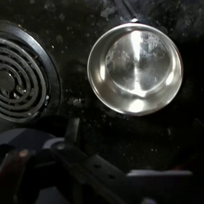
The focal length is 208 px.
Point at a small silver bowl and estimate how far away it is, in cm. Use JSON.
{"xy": [135, 67], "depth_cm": 28.3}
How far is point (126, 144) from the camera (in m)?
0.350
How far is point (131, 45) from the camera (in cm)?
26.9
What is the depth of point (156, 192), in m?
0.076
